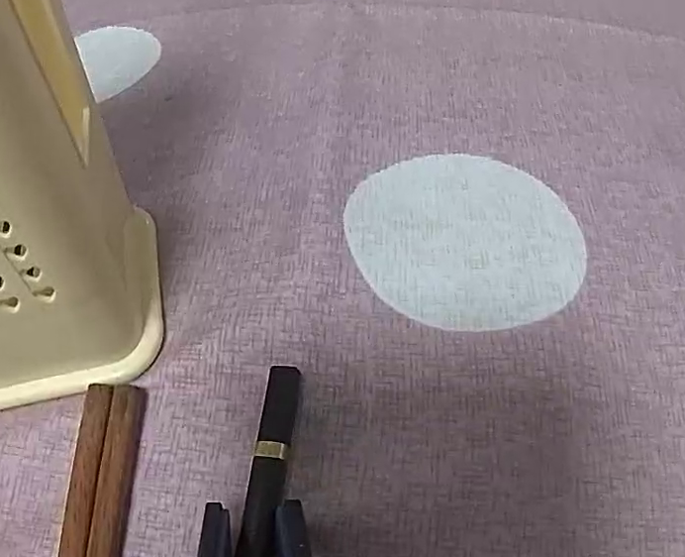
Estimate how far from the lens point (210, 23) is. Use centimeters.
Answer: ~25.8 centimeters
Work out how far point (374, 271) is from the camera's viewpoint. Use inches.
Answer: ~6.4 inches
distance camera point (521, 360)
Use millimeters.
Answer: ~146 millimeters
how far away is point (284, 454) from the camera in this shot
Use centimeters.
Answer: ~12.8 centimeters
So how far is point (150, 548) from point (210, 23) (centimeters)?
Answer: ~22.6 centimeters
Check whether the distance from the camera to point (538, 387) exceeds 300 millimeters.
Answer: Nope
